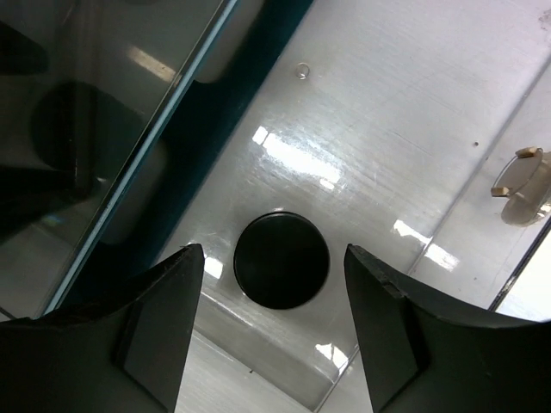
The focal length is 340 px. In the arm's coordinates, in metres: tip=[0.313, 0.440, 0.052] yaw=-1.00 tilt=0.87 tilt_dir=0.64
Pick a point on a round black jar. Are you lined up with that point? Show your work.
Round black jar: pixel (281, 259)
Where the gripper would land, going straight down: (279, 243)
Error right in the picture ≈ 0.000 m
Error up in the picture ≈ -0.009 m
Picture right, in the arm's axes = (cos(yaw), sin(yaw)) = (cos(-1.00), sin(-1.00)) = (0.540, -0.841)
Picture up, in the arm's axes = (-sin(yaw), cos(yaw)) = (0.841, 0.540)
Move = error right × picture right + error up × picture up = 0.000 × (0.540, -0.841) + (-0.009) × (0.841, 0.540) = (-0.008, -0.005) m
Goal = tip + move = (0.313, 0.440) + (-0.008, -0.005) = (0.305, 0.435) m
Length of the move = √((-0.008)² + (-0.005)²) = 0.009 m
Lined up (within 0.02 m)? 0.009 < 0.02, so yes
